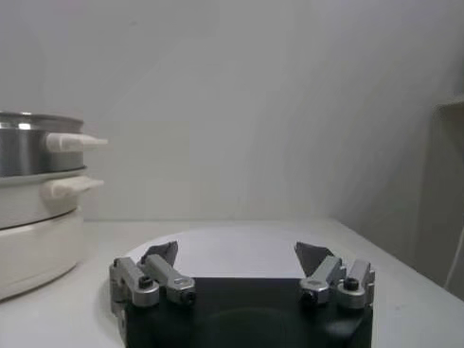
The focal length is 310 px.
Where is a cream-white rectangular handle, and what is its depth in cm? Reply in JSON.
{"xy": [61, 188], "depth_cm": 38.4}
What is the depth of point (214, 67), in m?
0.720
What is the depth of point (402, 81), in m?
0.746
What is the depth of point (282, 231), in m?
0.649
